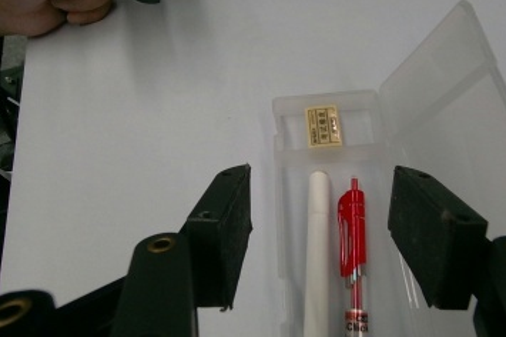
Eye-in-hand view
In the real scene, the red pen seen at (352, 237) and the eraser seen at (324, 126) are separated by 0.075 m, point to point.
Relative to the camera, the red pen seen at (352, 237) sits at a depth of 0.176 m.
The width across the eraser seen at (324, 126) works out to 0.022 m.
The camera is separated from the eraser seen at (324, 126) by 0.208 m.
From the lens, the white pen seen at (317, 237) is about 0.182 m away.
